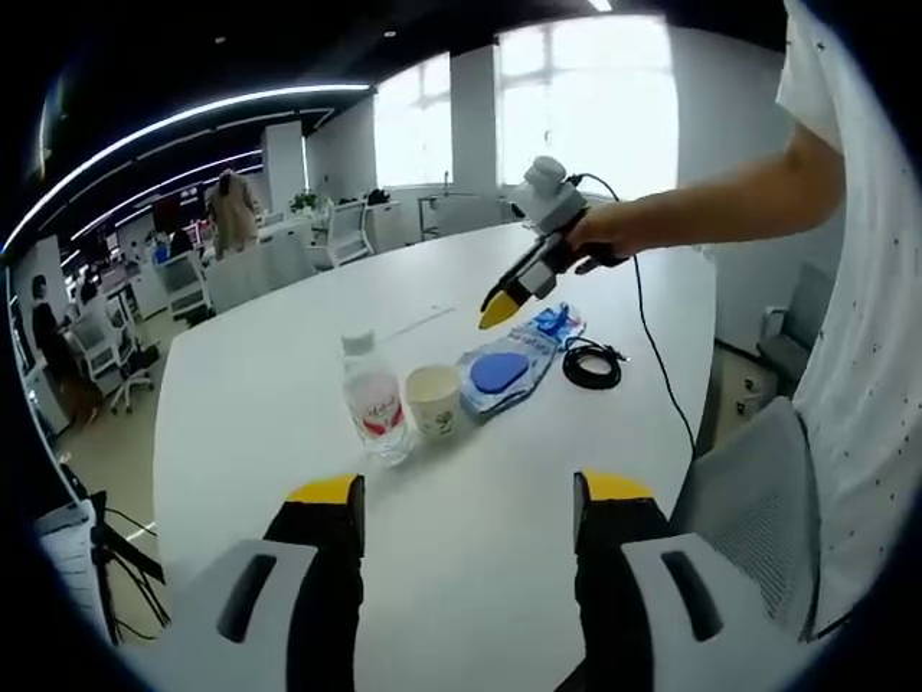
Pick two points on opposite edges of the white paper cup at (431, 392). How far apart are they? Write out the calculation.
Physical span ~ 9.5 cm
Edge pixels: (430, 365), (433, 439)
Span in pixels = sqrt((433 - 430)**2 + (439 - 365)**2) = 74 px
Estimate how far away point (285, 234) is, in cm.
250.5
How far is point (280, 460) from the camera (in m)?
0.34
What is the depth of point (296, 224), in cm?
269.0
